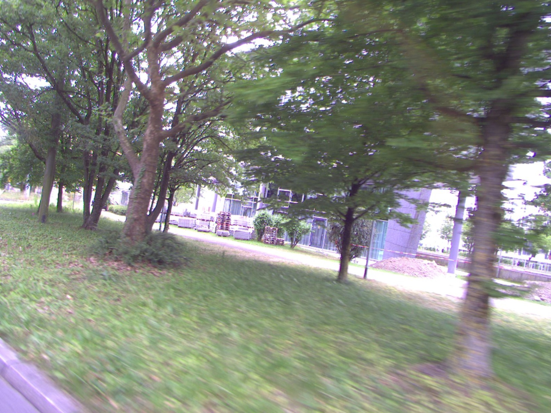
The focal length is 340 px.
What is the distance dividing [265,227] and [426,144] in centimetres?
1848

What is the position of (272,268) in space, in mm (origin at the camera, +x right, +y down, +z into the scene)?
(-125, 1919, 10839)

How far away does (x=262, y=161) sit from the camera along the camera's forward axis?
9.91 metres

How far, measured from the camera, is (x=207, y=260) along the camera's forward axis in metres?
10.6

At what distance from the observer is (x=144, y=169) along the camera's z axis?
7.97m

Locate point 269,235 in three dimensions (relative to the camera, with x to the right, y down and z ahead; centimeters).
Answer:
(-47, 189, 2259)

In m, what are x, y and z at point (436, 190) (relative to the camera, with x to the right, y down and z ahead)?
(3.96, -0.38, 8.61)

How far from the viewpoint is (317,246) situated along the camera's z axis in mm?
29199

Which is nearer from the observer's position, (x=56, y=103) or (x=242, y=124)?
(x=242, y=124)

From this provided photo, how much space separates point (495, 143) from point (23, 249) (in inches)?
338

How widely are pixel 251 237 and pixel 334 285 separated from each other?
1583cm

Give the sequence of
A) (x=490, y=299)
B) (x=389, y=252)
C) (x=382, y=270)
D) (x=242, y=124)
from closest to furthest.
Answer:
1. (x=490, y=299)
2. (x=242, y=124)
3. (x=382, y=270)
4. (x=389, y=252)

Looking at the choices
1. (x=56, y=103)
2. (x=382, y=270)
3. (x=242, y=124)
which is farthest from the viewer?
(x=382, y=270)

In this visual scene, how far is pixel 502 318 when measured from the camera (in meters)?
8.20

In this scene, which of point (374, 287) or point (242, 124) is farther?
point (374, 287)

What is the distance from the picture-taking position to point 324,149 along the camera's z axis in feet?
16.1

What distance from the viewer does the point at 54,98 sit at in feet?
49.3

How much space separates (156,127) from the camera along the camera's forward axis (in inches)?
318

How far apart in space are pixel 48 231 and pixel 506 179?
41.1 feet

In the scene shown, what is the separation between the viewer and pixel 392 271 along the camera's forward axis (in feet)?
54.4

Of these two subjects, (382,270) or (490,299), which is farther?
(382,270)

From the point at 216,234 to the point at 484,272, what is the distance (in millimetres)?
22279

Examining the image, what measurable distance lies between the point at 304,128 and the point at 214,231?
23.3 meters
